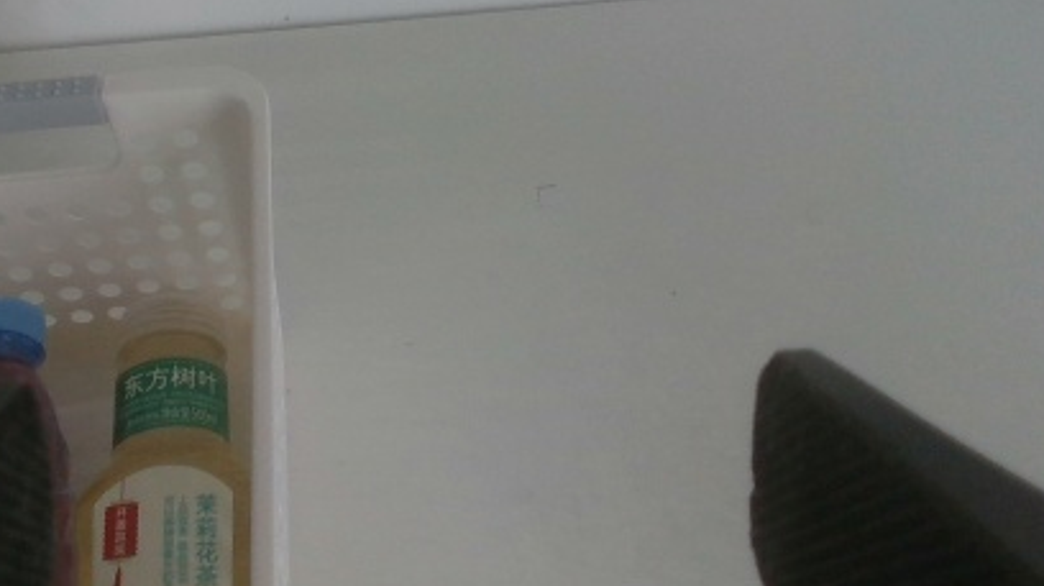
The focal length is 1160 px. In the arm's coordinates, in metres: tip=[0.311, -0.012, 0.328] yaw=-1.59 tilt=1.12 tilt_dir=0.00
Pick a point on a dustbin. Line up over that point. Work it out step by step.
Dustbin: pixel (229, 244)
Going straight down, the gripper lands: below the picture
Gap right in the picture ≈ -0.069 m
Gap up in the picture ≈ 0.203 m
Picture right, in the arm's axes = (cos(yaw), sin(yaw)) = (cos(-1.59), sin(-1.59)) = (-0.019, -1.000)
Picture up, in the arm's axes = (-sin(yaw), cos(yaw)) = (1.000, -0.019)
Move = gap right × picture right + gap up × picture up = -0.069 × (-0.019, -1.000) + 0.203 × (1.000, -0.019) = (0.204, 0.065) m
Target = tip + move = (0.311, -0.012) + (0.204, 0.065) = (0.515, 0.053) m
Distance to move = √(0.204² + 0.065²) = 0.214 m
Lined up to begin with (within 0.02 m)? 0.214 ≥ 0.02, so no
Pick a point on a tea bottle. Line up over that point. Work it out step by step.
Tea bottle: pixel (167, 487)
Going straight down, the gripper lands: below the picture
Gap right in the picture ≈ -0.083 m
Gap up in the picture ≈ 0.111 m
Picture right, in the arm's axes = (cos(yaw), sin(yaw)) = (cos(-1.59), sin(-1.59)) = (-0.019, -1.000)
Picture up, in the arm's axes = (-sin(yaw), cos(yaw)) = (1.000, -0.019)
Move = gap right × picture right + gap up × picture up = -0.083 × (-0.019, -1.000) + 0.111 × (1.000, -0.019) = (0.113, 0.081) m
Target = tip + move = (0.311, -0.012) + (0.113, 0.081) = (0.424, 0.069) m
Distance to move = √(0.113² + 0.081²) = 0.139 m
Lined up to begin with (within 0.02 m)? 0.139 ≥ 0.02, so no
